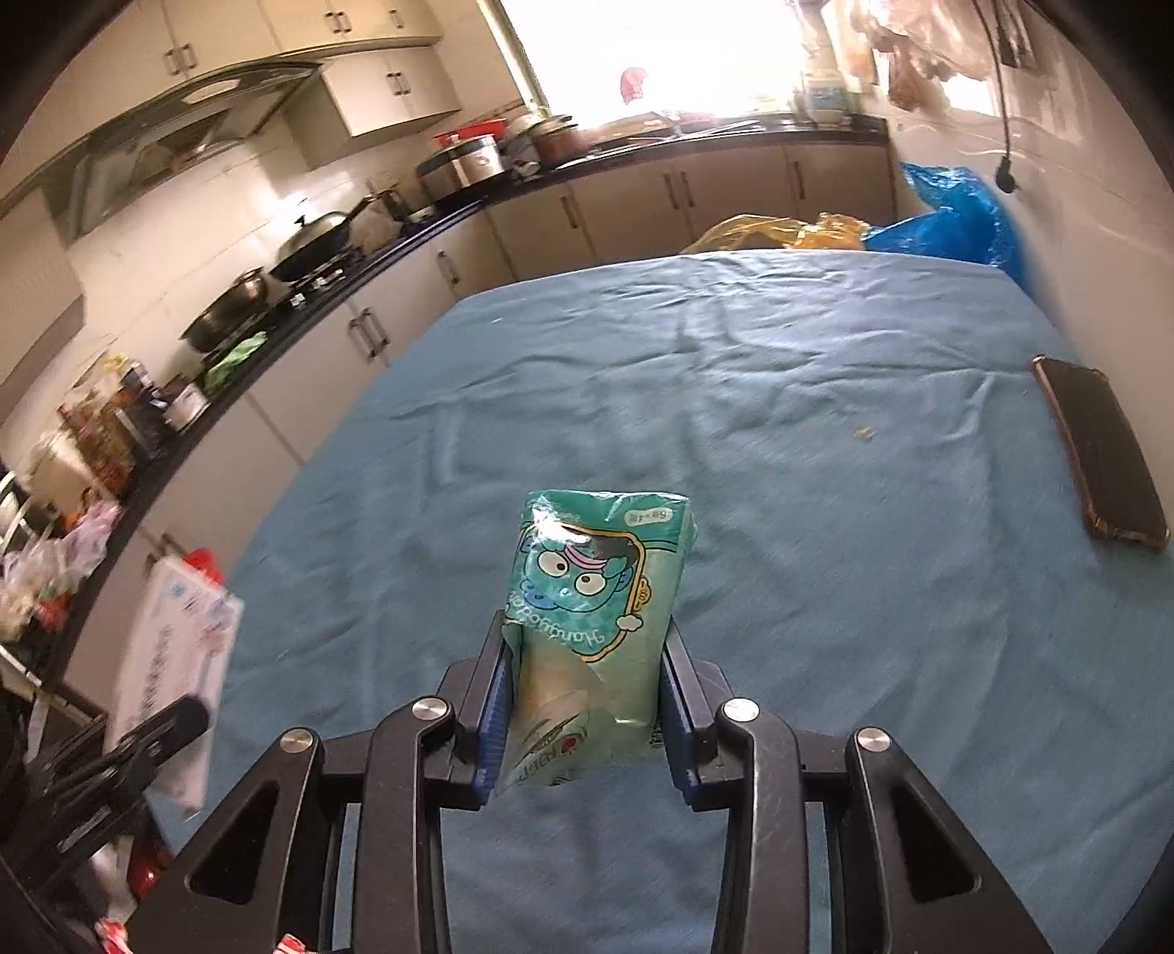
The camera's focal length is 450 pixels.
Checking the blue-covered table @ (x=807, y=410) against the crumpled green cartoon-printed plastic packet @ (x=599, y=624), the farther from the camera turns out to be the blue-covered table.
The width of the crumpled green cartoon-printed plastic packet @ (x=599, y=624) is 0.039 m.
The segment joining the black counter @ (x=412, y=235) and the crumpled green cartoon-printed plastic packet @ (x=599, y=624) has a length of 1.590 m.
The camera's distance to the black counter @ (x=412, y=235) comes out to 1.248 m.
